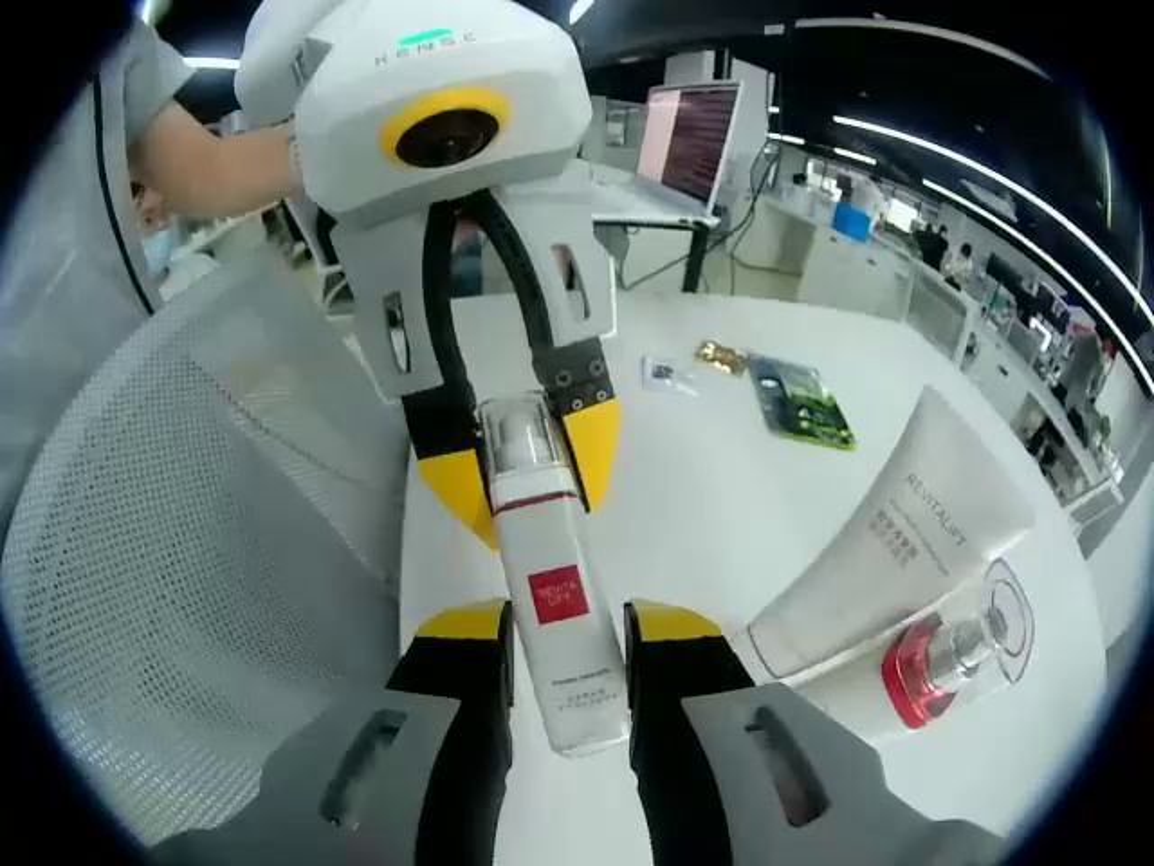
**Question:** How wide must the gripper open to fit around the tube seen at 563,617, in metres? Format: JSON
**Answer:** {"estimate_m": 0.024}

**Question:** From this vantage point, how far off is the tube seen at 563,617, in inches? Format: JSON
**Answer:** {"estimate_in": 3.9}

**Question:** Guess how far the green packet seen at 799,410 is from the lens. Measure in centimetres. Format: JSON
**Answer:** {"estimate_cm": 37.1}

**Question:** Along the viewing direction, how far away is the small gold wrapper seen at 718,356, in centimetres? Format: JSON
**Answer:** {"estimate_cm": 43.8}

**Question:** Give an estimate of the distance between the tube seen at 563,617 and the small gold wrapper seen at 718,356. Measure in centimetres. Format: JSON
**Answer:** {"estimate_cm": 41.2}

